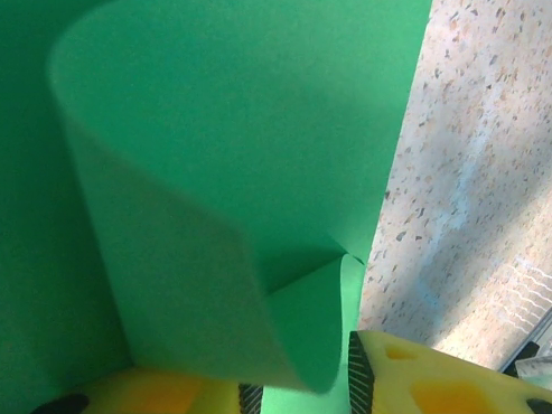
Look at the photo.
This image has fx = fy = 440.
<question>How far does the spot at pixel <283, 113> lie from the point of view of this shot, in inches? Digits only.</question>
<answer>2.7</answer>
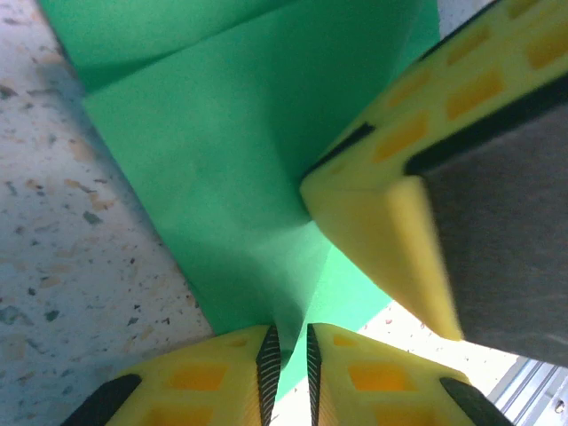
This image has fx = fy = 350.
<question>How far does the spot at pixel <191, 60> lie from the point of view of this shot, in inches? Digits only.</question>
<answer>2.5</answer>
